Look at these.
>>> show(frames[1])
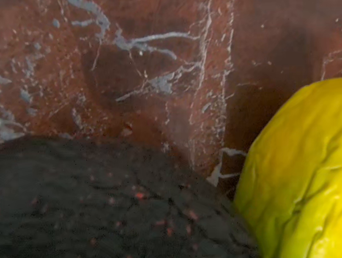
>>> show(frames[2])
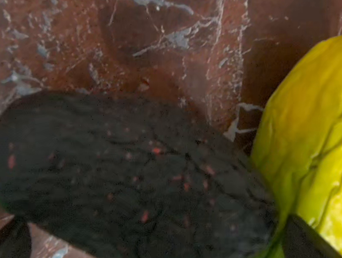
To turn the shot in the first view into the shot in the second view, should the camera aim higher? no
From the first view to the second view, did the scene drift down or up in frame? up
